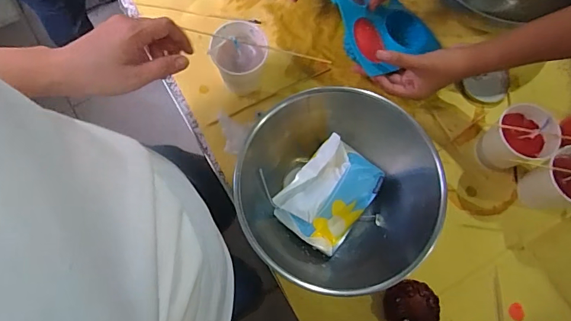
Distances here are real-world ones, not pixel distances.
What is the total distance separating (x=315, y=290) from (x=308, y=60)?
32.4cm

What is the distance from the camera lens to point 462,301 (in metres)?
0.522

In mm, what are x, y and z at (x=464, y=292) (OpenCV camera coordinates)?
(222, 165, 524)

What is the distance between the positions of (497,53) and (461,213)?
20.6 centimetres

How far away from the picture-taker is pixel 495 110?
0.593 m

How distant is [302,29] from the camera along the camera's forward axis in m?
0.621

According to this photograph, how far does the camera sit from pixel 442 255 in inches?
21.04

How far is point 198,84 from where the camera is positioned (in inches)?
23.31

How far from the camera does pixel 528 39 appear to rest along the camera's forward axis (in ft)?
1.567

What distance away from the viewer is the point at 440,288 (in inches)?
20.51

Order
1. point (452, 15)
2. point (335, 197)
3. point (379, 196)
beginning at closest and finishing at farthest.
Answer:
point (335, 197) → point (379, 196) → point (452, 15)

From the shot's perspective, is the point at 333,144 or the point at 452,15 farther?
the point at 452,15

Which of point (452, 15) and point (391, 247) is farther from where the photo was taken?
point (452, 15)

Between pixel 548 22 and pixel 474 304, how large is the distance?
0.343 metres

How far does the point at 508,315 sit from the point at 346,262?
0.213m

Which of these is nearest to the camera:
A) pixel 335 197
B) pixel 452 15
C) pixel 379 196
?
pixel 335 197

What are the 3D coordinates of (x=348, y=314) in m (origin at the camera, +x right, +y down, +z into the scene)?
(0.077, 0.189, 0.514)

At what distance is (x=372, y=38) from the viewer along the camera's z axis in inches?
22.31

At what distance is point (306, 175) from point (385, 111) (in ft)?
0.400

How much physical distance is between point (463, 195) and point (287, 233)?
242 mm

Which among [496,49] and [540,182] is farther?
[540,182]

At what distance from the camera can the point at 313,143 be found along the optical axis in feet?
1.835

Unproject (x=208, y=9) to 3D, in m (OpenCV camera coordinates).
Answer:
(-0.118, -0.230, 0.632)
